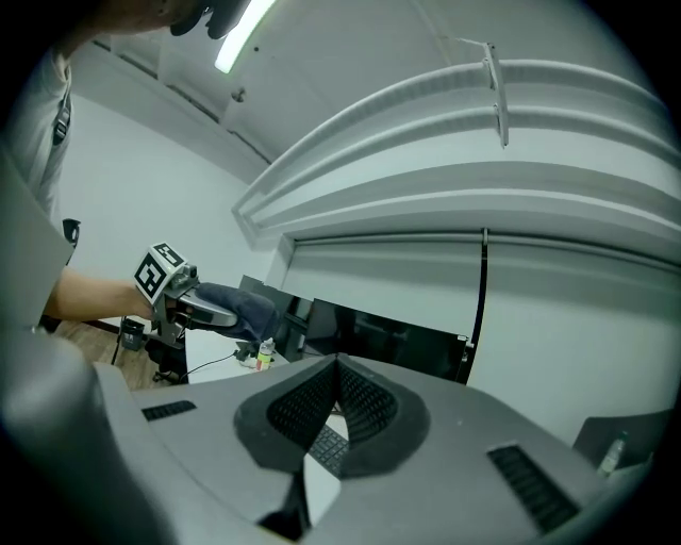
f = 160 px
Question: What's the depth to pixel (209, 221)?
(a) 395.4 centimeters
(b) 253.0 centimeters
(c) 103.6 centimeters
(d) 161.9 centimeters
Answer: d

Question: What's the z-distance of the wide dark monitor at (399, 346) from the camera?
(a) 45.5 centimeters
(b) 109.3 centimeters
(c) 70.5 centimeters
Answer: a

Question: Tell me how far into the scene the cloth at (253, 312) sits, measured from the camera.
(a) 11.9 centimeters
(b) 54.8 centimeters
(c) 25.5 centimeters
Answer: c

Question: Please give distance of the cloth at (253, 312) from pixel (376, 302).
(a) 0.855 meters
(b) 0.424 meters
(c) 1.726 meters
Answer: a

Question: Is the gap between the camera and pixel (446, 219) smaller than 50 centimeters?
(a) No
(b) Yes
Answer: a

